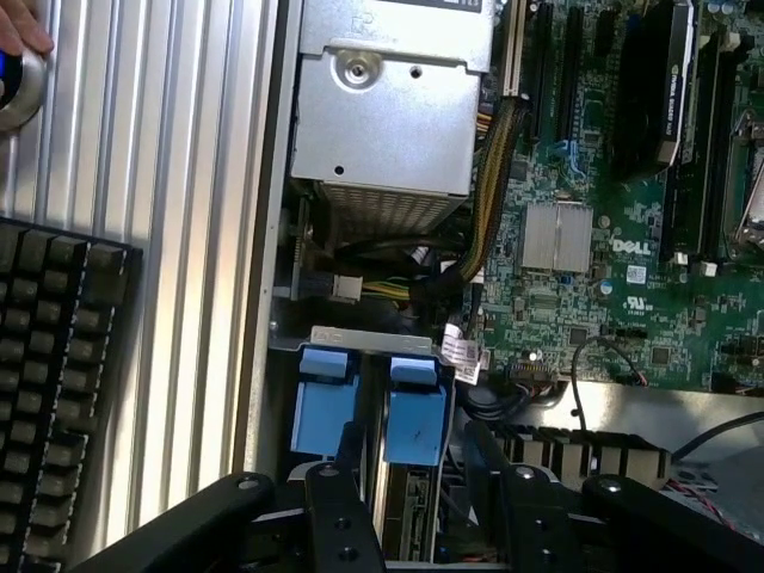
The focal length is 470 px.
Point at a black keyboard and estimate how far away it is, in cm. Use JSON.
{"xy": [67, 283], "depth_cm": 29.1}
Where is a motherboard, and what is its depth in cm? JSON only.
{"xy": [664, 285], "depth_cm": 31.6}
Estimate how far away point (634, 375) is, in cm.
31.1
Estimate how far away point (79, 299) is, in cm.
29.7
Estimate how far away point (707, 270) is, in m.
0.297
